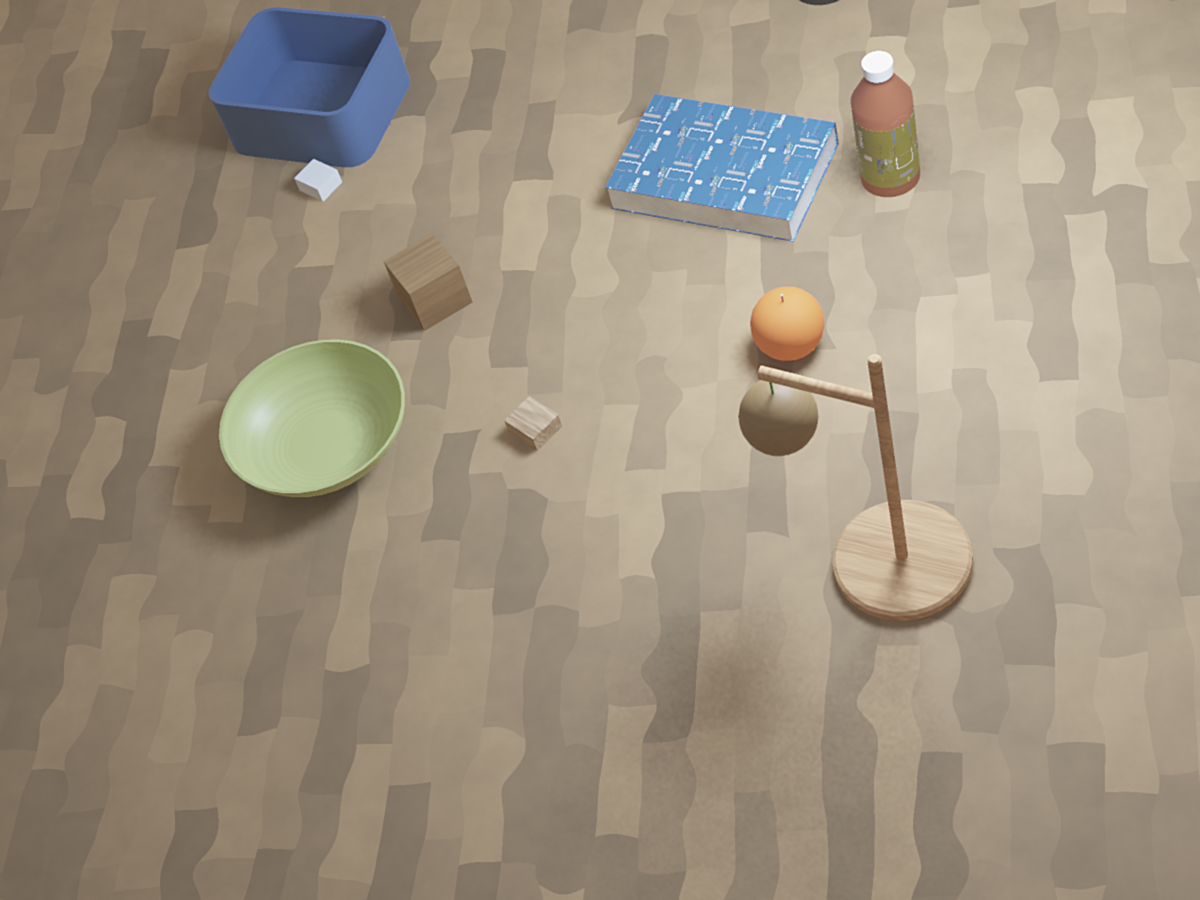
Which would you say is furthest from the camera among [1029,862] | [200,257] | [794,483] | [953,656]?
[200,257]

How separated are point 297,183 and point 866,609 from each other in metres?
0.867

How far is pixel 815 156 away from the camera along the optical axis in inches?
85.97

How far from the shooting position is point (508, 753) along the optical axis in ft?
6.126

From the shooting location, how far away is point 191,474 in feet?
7.001

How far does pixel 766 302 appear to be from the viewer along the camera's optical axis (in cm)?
203.7

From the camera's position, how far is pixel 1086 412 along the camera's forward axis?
1.966m

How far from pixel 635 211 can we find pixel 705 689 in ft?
1.959

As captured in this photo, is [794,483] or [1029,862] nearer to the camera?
[1029,862]

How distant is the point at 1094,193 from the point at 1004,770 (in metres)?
0.663

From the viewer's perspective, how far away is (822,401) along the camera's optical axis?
2034 mm

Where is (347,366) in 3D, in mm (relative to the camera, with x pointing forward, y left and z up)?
(2144, 260, 86)

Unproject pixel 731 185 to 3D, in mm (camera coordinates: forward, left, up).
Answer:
(2182, -138, 277)

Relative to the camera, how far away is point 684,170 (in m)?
2.208

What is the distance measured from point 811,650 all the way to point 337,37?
39.08 inches

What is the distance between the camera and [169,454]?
2.156 m

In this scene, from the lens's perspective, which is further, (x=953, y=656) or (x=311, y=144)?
(x=311, y=144)

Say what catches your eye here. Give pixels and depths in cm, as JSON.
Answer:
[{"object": "bowl", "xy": [312, 418], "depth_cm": 214.2}]
